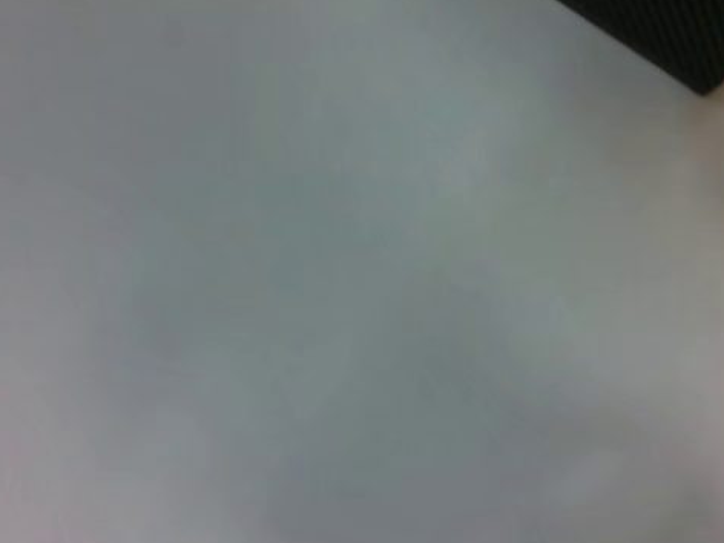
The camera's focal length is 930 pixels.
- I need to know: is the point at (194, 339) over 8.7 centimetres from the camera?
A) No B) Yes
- B
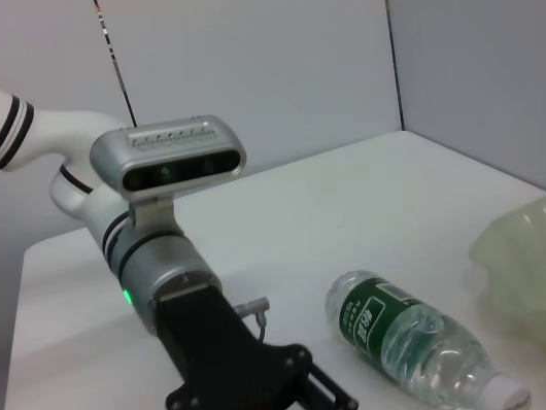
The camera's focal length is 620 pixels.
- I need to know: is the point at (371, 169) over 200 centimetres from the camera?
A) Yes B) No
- B
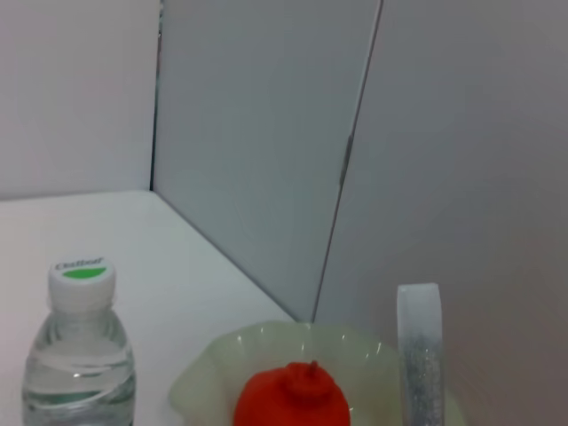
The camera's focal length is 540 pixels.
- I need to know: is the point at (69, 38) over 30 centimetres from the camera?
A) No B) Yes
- B
